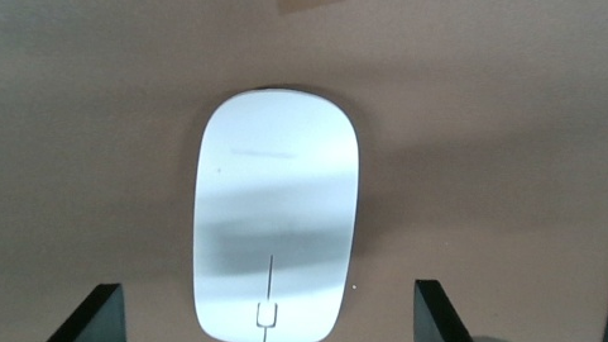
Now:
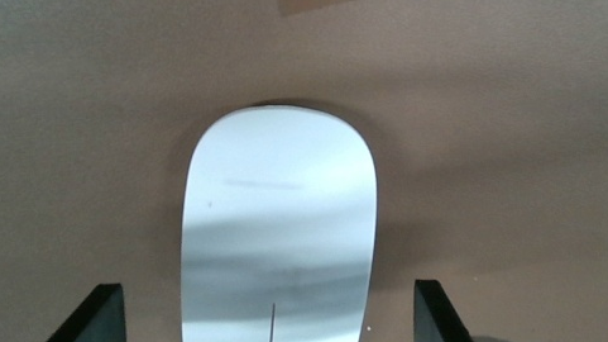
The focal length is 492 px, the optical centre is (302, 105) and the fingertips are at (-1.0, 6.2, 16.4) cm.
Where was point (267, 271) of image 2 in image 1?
[266, 231]
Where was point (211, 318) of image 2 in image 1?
[219, 273]
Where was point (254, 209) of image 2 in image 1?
[256, 176]
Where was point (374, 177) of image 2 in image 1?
[357, 152]
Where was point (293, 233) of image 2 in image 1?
[288, 198]
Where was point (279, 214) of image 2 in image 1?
[277, 181]
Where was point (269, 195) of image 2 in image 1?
[269, 164]
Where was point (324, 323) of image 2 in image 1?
[313, 279]
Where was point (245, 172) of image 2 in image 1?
[249, 145]
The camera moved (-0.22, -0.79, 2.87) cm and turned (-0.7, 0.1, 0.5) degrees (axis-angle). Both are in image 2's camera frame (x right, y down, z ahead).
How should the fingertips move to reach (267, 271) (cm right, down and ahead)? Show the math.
In image 1: (266, 231)
Lens distortion: small
Corrected for the turn = (266, 231) rotated by (0.7, -0.1, -0.5) degrees = (266, 225)
Disparity in y = 225 - 271 = -46 px
Pixels from centre = 225 - 105 = 120 px
Depth = (focal length × move down - pixels from centre × move ahead) / disparity = (492 × (-0.79) - 120 × 2.87) / (-46) = (-388.68 - 344.4) / (-46) = -733.08 / (-46) = 15.9 cm
Right of the camera = (x - centre x) × depth / focal length = (267 - 302) × 15.9 / 492 = -1.1 cm
Down from the camera = (y - centre y) × depth / focal length = (271 - 105) × 15.9 / 492 = 5.4 cm
Offset = (right, down, depth) - fingertips = (-1.1, 5.4, 15.9) - (-1.0, 6.2, 16.4) = (-0.1, -0.8, -0.5) cm
Between the fingers? yes
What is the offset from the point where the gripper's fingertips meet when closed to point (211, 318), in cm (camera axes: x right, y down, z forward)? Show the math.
In image 1: (219, 273)
Lens distortion: small
Corrected for the turn = (219, 273) rotated by (0.7, -0.1, -0.5) degrees = (220, 267)
Disparity in y = 267 - 318 = -51 px
Pixels from centre = 267 - 105 = 162 px
Depth = (focal length × move down - pixels from centre × move ahead) / disparity = (492 × (-0.79) - 162 × 2.87) / (-51) = (-388.68 - 464.94) / (-51) = -853.62 / (-51) = 16.7 cm
Right of the camera = (x - centre x) × depth / focal length = (211 - 302) × 16.7 / 492 = -3.1 cm
Down from the camera = (y - centre y) × depth / focal length = (318 - 105) × 16.7 / 492 = 7.2 cm
Offset = (right, down, depth) - fingertips = (-3.1, 7.2, 16.7) - (-1.0, 6.2, 16.4) = (-2.1, 1.0, 0.3) cm
Between the fingers? maybe
